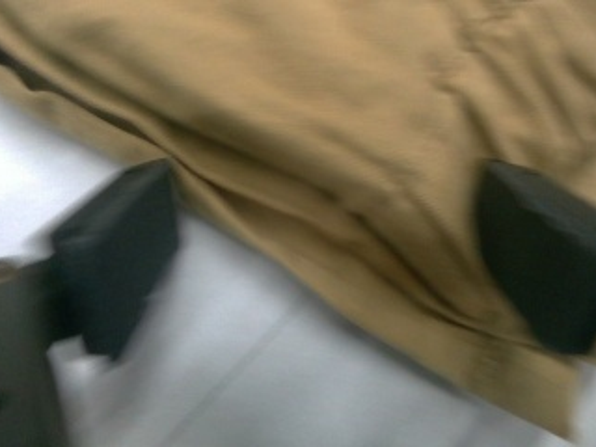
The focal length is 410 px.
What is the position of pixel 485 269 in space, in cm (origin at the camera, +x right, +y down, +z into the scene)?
(4.3, 1.1, 9.3)

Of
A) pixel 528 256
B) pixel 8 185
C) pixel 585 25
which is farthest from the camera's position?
pixel 585 25

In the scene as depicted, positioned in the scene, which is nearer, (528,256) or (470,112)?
(528,256)

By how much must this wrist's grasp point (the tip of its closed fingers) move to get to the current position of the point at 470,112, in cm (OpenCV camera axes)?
(4.2, -2.5, 0.1)

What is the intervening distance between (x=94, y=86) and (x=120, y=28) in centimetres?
1.5

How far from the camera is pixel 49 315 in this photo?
0.065m

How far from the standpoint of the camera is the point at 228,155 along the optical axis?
0.328 feet

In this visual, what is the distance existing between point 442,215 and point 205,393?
6.8 cm

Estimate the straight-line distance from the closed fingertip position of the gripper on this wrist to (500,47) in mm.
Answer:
71

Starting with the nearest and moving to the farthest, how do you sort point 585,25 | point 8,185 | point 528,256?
point 528,256 → point 8,185 → point 585,25

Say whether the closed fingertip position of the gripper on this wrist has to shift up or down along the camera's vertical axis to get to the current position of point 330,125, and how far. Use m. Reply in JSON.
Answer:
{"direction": "up", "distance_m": 0.019}

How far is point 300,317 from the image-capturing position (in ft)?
0.320

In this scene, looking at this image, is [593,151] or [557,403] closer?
[557,403]

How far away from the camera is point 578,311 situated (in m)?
0.070

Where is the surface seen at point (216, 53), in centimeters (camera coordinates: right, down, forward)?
(-2.0, -4.2, 10.0)

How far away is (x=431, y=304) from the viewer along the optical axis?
94mm

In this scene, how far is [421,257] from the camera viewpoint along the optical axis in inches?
3.73

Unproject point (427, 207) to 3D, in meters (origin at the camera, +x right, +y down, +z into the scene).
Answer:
(0.030, -0.004, 0.094)

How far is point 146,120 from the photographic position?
0.100 meters

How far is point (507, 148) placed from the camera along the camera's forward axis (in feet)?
0.351

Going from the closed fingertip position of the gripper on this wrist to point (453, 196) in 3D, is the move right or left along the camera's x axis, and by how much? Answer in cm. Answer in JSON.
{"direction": "right", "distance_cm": 3.3}

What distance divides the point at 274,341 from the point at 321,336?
0.011m

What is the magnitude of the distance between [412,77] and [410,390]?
8.0cm

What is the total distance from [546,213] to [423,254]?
2.7 centimetres

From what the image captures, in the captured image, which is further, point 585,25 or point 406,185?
point 585,25

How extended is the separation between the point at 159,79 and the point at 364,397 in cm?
9.0

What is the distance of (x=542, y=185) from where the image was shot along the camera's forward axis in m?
0.087
